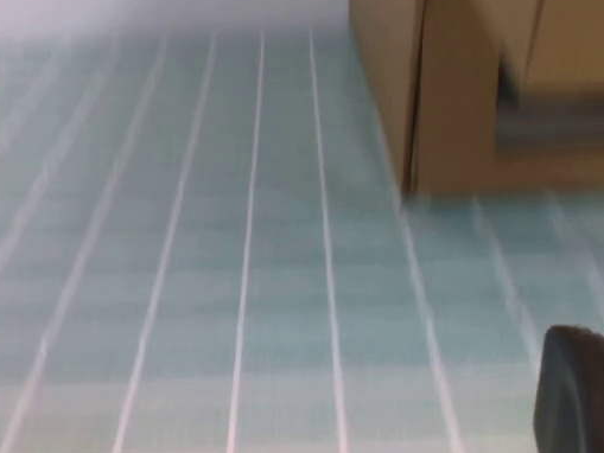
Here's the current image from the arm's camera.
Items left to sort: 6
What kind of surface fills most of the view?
It is a flat, pale blue-green surface marked with white lines.
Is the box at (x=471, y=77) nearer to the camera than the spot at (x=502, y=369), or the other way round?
The spot at (x=502, y=369)
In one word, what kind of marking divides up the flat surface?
Lines
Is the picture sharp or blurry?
Rather blurry
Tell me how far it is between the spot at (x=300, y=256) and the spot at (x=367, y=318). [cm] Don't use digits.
Seven centimetres
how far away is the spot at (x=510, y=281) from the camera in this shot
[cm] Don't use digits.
Thirty-nine centimetres
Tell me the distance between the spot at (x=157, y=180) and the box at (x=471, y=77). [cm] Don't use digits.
Twenty-two centimetres
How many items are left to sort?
6 items
